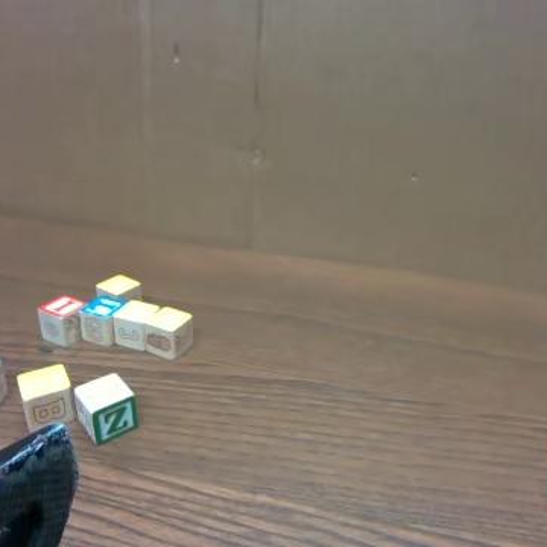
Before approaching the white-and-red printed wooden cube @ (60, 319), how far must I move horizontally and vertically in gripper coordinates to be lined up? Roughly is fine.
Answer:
214 millimeters left / 139 millimeters down.
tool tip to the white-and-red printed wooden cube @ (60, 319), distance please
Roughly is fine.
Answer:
384 millimeters.
